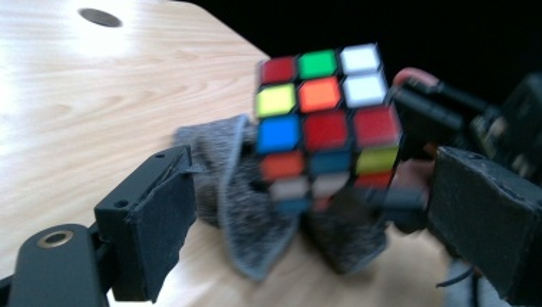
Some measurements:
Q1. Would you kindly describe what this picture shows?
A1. A colourful puzzle cube is seen between black gripper jaws, with a grey cloth on a light wooden table behind it and a dark mechanical device to the right.

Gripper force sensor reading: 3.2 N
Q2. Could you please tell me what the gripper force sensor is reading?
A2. The gripper force sensor is reading 3.2 N.

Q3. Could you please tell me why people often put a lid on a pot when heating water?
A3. A lid keeps the heat in, so the water boils faster.

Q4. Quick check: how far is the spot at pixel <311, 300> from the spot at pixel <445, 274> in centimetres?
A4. 17.5 centimetres.

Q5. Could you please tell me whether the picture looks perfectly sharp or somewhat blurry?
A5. Somewhat blurry

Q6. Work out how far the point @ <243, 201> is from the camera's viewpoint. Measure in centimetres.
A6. 20.3 centimetres.

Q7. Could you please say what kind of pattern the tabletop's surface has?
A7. A light wood grain

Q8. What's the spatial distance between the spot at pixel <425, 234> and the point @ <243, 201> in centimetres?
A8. 25.3 centimetres.

